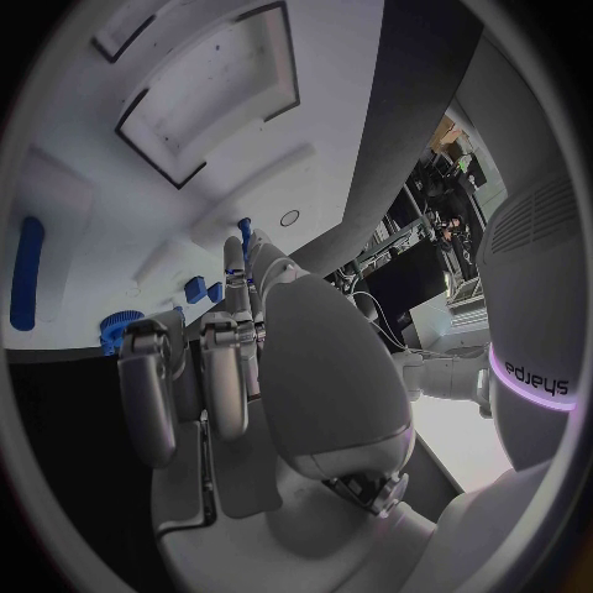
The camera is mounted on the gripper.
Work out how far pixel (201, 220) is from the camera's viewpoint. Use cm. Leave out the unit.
11.1
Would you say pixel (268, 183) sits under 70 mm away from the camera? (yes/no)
no
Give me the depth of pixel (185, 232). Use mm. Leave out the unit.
112
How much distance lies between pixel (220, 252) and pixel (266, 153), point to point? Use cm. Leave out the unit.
9.3
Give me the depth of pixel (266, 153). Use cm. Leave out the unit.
9.4
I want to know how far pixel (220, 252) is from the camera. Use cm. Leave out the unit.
15.7
